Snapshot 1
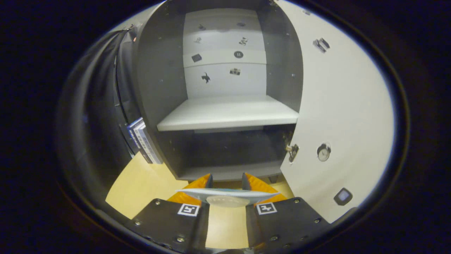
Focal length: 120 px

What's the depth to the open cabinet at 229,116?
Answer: 254 mm
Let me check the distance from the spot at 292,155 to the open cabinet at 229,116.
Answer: 199 mm
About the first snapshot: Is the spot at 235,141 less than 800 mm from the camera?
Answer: yes
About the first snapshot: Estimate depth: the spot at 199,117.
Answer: 258 mm
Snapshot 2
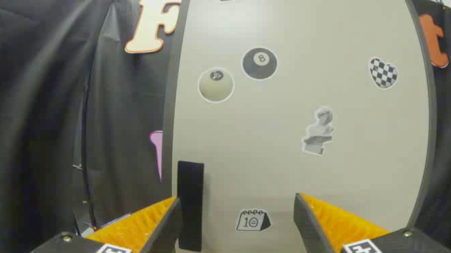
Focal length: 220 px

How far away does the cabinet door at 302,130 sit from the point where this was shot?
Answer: 244 mm
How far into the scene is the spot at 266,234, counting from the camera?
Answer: 249 mm
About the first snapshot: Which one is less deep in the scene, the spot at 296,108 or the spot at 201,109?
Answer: the spot at 296,108
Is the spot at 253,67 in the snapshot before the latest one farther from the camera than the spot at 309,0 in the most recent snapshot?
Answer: yes
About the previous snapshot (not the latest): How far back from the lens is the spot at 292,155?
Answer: 262 mm
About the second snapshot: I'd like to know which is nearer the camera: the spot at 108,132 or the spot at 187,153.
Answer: the spot at 187,153
